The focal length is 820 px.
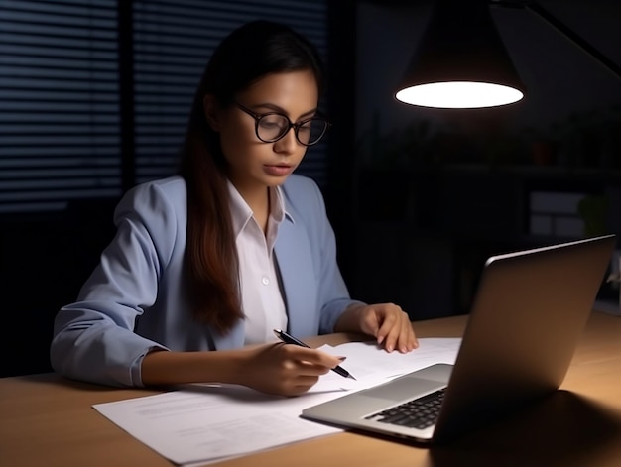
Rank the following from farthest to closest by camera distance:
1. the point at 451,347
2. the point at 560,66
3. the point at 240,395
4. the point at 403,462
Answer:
1. the point at 560,66
2. the point at 451,347
3. the point at 240,395
4. the point at 403,462

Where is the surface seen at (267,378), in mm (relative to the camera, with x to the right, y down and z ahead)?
(-57, 190, 1072)

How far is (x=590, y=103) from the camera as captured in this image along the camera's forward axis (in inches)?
109

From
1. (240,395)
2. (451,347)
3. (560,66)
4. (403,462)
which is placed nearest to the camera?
(403,462)

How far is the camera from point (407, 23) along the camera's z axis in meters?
3.54

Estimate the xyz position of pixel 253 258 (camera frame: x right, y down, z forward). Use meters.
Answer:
(-0.11, 0.05, 1.58)

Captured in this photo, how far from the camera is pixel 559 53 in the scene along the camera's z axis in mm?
2867

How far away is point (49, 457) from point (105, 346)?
301mm

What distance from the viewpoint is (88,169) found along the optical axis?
126 inches

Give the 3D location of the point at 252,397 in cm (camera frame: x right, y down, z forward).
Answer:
(-8, 22, 108)

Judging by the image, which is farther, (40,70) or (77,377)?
(40,70)

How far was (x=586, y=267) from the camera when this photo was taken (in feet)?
3.43

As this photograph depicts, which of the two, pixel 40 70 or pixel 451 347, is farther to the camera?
pixel 40 70

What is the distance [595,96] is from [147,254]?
1.88 metres

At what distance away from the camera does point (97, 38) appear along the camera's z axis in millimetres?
3164

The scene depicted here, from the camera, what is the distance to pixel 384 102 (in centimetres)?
367

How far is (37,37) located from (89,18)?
21cm

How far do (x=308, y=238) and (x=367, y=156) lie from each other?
6.80ft

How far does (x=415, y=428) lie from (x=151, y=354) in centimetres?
41

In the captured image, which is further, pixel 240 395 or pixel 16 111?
pixel 16 111

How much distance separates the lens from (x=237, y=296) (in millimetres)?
1488

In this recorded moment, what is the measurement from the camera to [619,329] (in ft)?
5.22

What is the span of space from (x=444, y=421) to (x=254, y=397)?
289mm
